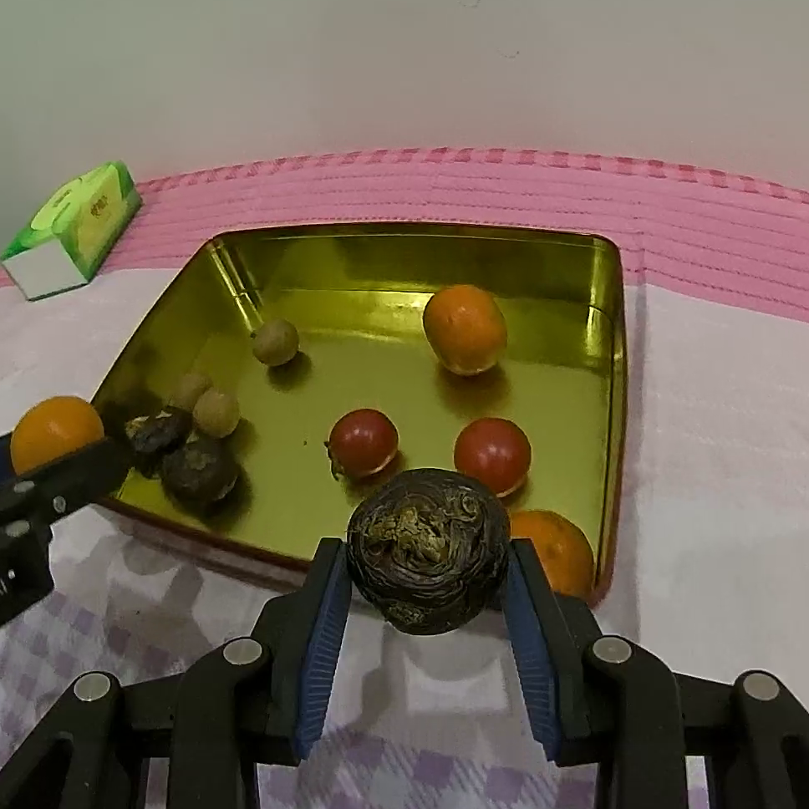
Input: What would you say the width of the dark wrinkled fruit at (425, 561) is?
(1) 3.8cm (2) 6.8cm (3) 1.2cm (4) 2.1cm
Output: 1
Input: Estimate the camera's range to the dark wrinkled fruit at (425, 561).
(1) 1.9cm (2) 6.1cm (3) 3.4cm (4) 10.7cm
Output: 4
